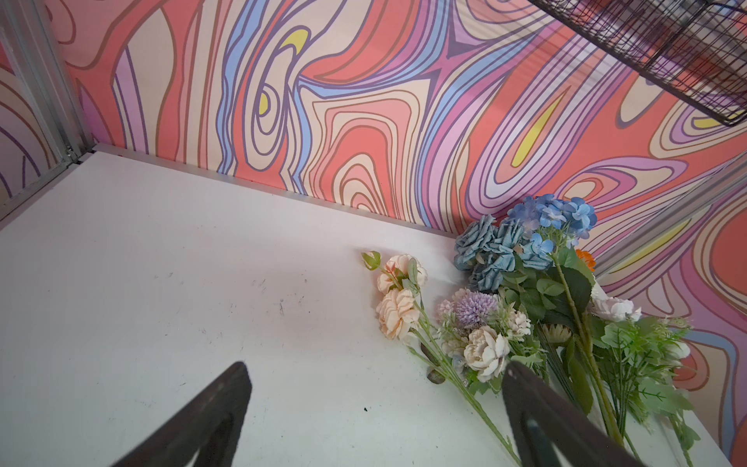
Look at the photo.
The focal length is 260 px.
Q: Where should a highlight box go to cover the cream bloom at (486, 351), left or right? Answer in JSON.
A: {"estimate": "right"}
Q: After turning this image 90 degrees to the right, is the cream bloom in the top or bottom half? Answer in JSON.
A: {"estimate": "bottom"}
